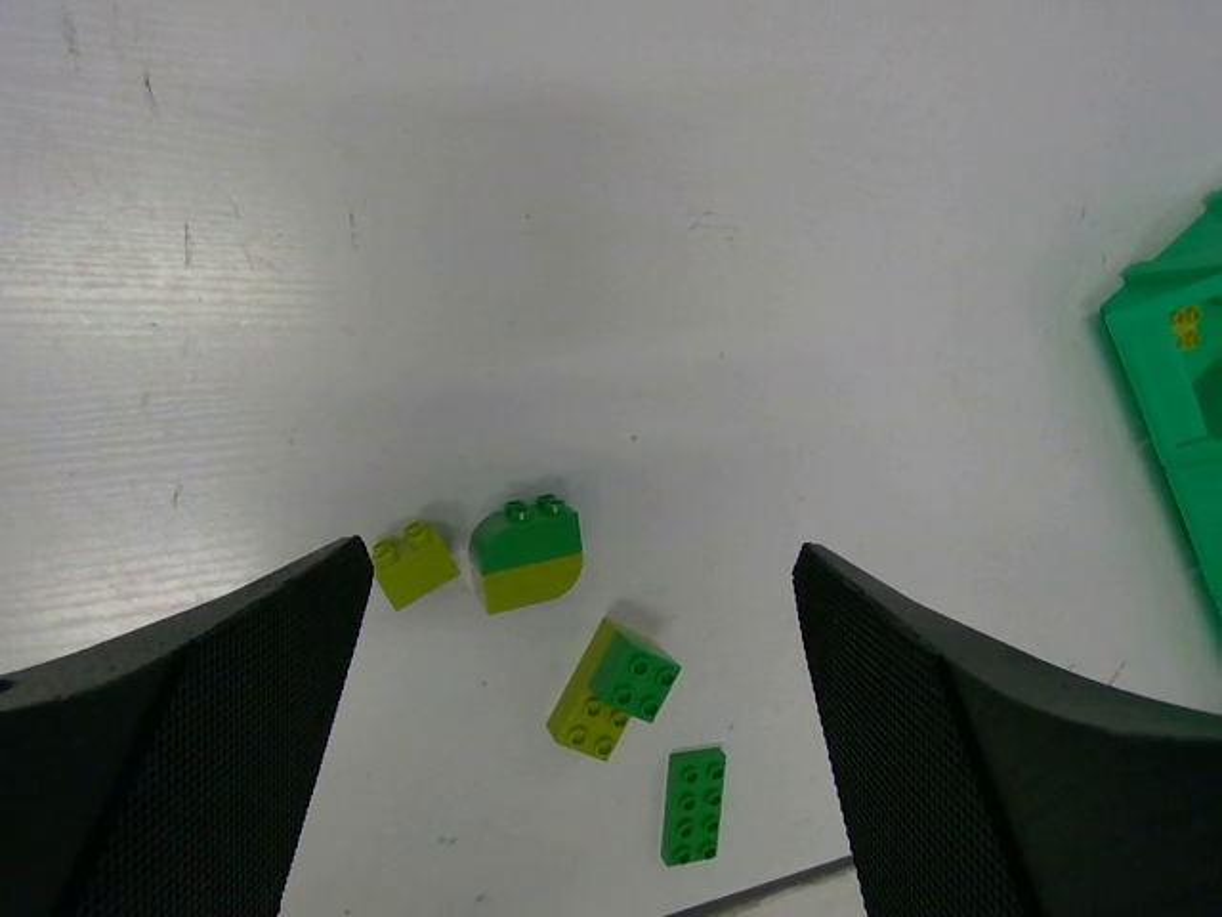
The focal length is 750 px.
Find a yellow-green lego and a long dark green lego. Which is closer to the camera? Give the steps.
Yellow-green lego: at (413, 564), depth: about 31.8 cm
Long dark green lego: at (694, 772), depth: about 41.0 cm
Compare the depths: 31.8 < 41.0
Closer to the camera: yellow-green lego
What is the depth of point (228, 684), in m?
0.10
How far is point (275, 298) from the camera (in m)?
0.31
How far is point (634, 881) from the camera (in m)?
0.42
